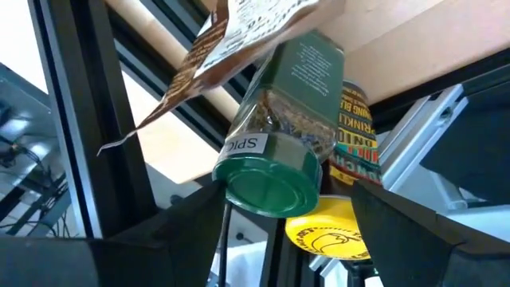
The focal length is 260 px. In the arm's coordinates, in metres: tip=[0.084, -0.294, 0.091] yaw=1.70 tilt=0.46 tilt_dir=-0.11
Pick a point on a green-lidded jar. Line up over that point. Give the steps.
Green-lidded jar: pixel (280, 143)
Where the gripper would land: (281, 191)
Gap right in the picture ~ -0.002 m
Gap up in the picture ~ 0.021 m
Picture right, in the arm's axes = (cos(yaw), sin(yaw)) = (cos(1.70), sin(1.70)) = (-0.129, 0.992)
Picture up, in the arm's axes = (-sin(yaw), cos(yaw)) = (-0.992, -0.129)
Move = gap right * picture right + gap up * picture up = -0.002 * (-0.129, 0.992) + 0.021 * (-0.992, -0.129) = (-0.021, -0.005) m
Target = tip + move = (0.084, -0.294) + (-0.021, -0.005) = (0.063, -0.299) m
Distance to move = sqrt((-0.021)**2 + (-0.005)**2) = 0.022 m
Lined up before moving (within 0.02 m)? 0.022 >= 0.02, so no
